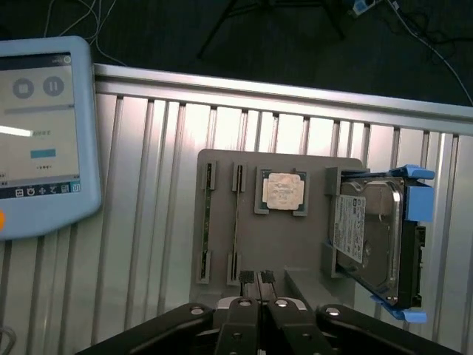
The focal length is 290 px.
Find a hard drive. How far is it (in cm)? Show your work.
Pixel: (378, 244)
Opposite edges: (374, 294), (381, 176)
Size in pixels = sqrt((381 - 374)^2 + (294 - 176)^2) = 118 px
Physical size ≈ 10.1 cm
Distance = focal length * physical size / size in pixels = 290 * 10.1 / 118 = 24.8 cm
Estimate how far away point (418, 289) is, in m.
0.22
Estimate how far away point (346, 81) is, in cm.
119.2
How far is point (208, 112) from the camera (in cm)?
37.0
